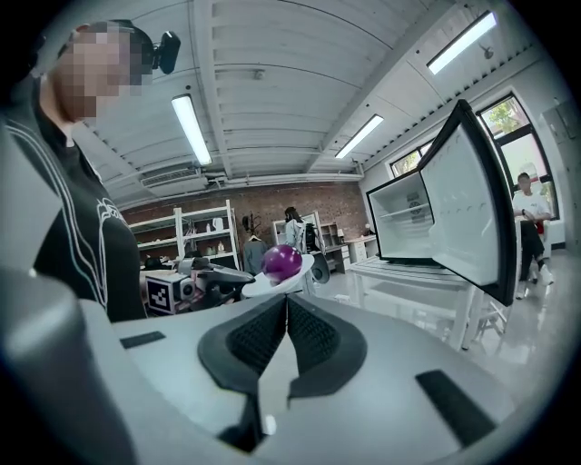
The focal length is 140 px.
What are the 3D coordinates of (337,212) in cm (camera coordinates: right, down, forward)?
(137.8, -45.1, 381.4)

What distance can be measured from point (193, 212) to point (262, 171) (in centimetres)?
189.9

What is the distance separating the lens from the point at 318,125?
2.10 meters

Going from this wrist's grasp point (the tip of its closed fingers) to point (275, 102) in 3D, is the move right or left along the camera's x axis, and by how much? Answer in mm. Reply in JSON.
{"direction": "left", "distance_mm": 186}

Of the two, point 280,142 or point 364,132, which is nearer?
point 364,132

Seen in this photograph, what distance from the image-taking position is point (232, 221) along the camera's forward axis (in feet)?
9.45

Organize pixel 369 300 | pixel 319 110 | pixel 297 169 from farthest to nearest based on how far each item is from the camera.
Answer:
1. pixel 297 169
2. pixel 319 110
3. pixel 369 300

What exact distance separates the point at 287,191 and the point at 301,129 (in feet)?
5.27

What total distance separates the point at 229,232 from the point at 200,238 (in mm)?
701

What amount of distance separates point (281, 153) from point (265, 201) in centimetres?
118.2

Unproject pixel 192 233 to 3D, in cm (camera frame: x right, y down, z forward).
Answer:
(-205.7, 11.2, 255.1)

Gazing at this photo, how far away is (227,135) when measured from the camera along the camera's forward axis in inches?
76.64

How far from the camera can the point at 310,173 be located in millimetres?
3329

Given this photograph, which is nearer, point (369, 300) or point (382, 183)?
point (369, 300)

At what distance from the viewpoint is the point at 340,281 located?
8.901 ft

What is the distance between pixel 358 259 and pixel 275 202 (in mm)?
2501

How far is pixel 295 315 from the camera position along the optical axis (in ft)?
0.30

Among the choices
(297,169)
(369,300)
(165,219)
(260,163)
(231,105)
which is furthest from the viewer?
(297,169)

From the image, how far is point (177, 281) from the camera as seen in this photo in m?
0.17

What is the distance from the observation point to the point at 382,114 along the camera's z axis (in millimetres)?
1799

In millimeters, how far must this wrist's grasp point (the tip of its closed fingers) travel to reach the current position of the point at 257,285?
130

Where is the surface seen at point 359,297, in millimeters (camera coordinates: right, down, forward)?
(528, 515, 898)

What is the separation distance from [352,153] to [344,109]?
163.0 cm

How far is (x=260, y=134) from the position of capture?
211.6cm

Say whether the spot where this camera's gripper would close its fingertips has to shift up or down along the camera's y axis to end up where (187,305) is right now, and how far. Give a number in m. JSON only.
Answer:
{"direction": "down", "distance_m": 0.076}

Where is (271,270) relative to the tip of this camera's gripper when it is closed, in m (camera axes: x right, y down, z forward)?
(-0.013, -0.004, 0.049)
